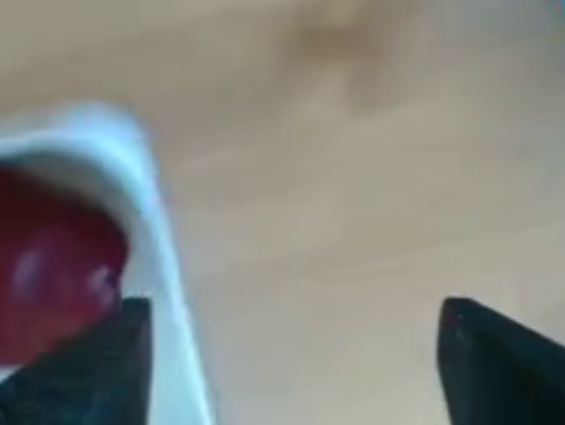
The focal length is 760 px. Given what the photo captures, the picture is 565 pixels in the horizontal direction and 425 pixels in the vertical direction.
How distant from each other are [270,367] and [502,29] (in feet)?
0.50

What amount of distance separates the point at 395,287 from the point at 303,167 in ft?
0.20

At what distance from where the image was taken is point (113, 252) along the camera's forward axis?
8.68 inches

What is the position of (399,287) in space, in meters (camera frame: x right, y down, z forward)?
(0.044, 0.029, 0.297)

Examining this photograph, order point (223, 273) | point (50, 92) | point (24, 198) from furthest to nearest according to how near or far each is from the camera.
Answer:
1. point (223, 273)
2. point (50, 92)
3. point (24, 198)

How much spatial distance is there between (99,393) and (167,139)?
196 mm

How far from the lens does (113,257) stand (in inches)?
8.69

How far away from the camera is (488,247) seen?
295mm

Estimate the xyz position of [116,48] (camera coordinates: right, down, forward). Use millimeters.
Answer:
(-57, -56, 252)

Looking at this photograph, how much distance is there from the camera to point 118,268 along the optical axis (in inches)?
8.77

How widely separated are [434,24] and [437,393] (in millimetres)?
150

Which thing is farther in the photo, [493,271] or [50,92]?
[493,271]

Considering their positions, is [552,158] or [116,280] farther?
[552,158]

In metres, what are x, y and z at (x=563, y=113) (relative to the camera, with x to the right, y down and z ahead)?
(0.100, -0.035, 0.278)

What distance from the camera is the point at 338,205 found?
282 millimetres

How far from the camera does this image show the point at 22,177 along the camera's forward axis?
208 mm

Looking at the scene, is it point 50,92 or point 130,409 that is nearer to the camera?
point 130,409

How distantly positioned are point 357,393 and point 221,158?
0.377 ft

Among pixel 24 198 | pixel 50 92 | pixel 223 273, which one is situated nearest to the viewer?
pixel 24 198

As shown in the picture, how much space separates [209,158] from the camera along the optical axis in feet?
0.89

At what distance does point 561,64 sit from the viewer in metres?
0.27

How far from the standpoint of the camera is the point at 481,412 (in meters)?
0.09

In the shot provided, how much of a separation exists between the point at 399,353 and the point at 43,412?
0.826 ft
